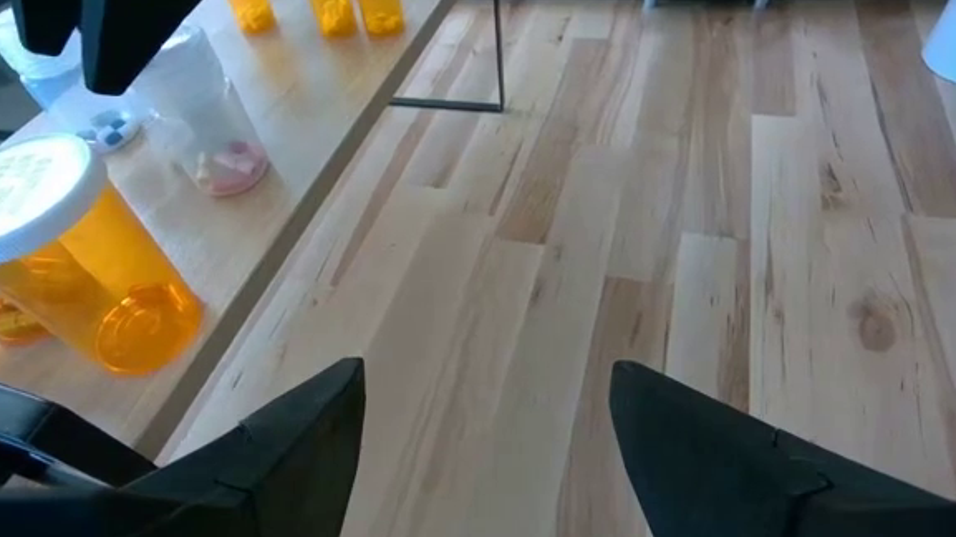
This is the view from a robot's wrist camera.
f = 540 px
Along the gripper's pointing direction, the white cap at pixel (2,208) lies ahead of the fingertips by 1.3in.
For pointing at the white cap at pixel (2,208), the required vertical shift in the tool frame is up.
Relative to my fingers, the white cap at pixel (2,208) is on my left.
